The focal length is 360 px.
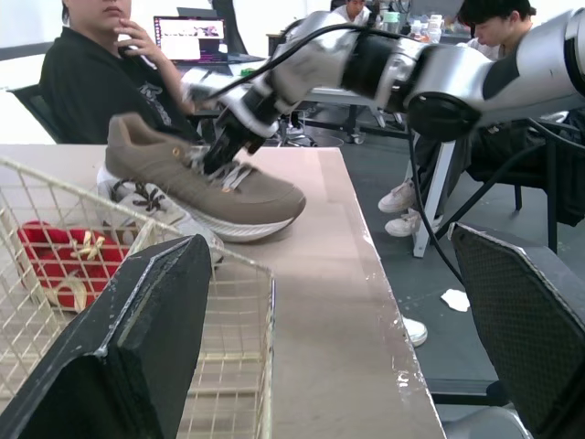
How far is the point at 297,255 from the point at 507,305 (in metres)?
0.313

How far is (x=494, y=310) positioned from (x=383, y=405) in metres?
0.199

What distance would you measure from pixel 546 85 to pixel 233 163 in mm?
304

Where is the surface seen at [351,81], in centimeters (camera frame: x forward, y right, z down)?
(34.0, 5.4, -12.6)

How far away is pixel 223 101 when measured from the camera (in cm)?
38.1

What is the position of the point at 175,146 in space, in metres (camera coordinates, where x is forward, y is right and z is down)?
(0.413, -0.134, -0.080)

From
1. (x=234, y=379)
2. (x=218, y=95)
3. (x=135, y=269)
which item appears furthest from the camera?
(x=218, y=95)

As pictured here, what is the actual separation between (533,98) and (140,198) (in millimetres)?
360

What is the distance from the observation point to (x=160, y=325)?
6.3 centimetres

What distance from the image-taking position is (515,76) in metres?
0.283

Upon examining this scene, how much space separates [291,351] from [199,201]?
18.8cm

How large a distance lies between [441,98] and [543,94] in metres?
0.074

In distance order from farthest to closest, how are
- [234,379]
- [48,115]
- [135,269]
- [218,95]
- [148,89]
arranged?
[148,89], [48,115], [218,95], [234,379], [135,269]

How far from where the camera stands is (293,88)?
0.361m

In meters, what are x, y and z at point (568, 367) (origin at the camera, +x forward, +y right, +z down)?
(0.059, 0.045, 0.025)

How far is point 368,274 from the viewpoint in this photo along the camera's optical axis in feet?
1.201

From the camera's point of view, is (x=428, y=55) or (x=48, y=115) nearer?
(x=428, y=55)

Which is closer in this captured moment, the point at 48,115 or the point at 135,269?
the point at 135,269

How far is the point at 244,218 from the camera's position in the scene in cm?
39.9

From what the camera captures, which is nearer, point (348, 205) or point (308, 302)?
point (308, 302)

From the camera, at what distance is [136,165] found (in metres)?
0.391

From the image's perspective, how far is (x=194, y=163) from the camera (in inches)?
16.03

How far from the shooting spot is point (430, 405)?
247 millimetres
